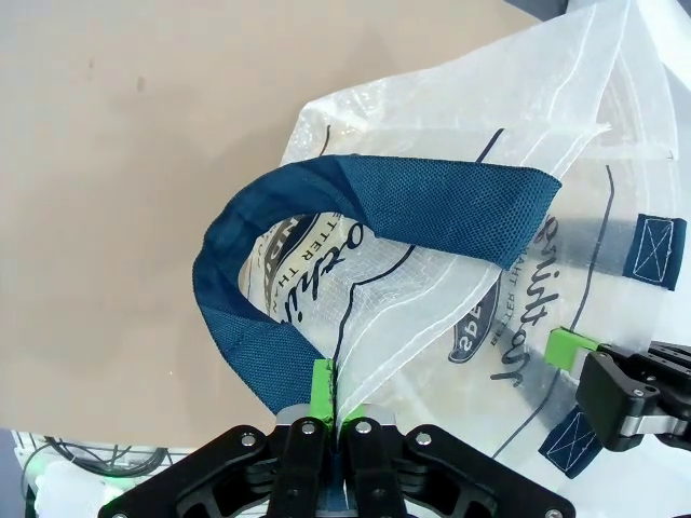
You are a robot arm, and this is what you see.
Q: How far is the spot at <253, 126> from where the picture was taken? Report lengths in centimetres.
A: 35.3
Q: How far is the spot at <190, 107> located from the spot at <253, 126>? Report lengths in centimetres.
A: 6.4
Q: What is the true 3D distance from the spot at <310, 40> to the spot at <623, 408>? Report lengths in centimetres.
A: 39.2
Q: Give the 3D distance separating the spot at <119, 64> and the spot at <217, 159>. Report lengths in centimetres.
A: 13.7
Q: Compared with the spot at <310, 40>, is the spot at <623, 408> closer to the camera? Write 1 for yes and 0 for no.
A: 1
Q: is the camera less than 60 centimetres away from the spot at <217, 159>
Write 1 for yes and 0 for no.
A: 1
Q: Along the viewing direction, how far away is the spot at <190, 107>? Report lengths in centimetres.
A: 32.6
